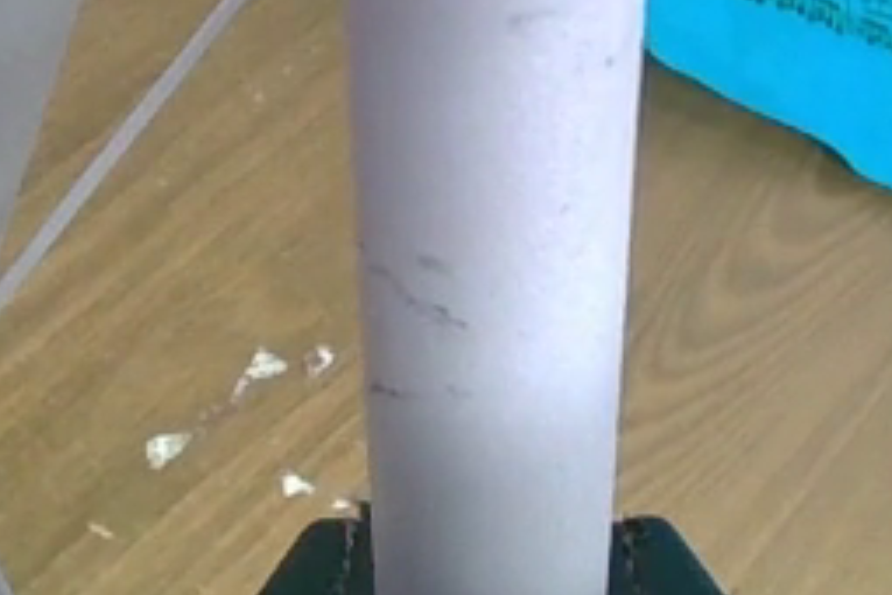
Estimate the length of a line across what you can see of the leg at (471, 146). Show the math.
True span ~ 1.3 cm
Endpoints: (353, 139), (632, 157)
Span in pixels = sqrt((632 - 353)**2 + (157 - 139)**2) = 280 px
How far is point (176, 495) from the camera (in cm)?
25.4
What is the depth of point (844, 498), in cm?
31.2
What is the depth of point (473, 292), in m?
0.07
